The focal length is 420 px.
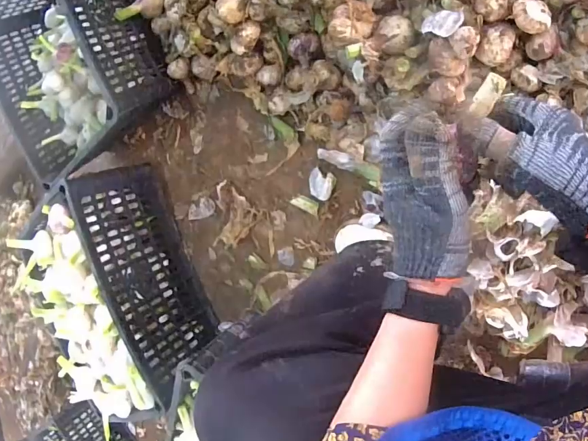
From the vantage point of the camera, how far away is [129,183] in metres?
0.908

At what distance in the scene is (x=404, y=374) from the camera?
0.275 m

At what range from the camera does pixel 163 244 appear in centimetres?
84.0

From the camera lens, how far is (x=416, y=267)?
0.279 m

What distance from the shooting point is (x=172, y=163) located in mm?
836

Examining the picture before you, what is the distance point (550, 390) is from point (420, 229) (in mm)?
275

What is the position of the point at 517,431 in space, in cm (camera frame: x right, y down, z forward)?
(16.8, 16.5, 26.0)

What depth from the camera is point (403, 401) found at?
0.908 feet

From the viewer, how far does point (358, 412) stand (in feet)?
0.914

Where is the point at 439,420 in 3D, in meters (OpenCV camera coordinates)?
(0.103, 0.149, 0.270)

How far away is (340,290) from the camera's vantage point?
50.0 cm

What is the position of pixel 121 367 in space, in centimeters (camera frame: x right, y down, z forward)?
(-30.8, 22.5, 63.6)

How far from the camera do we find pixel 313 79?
23.46 inches
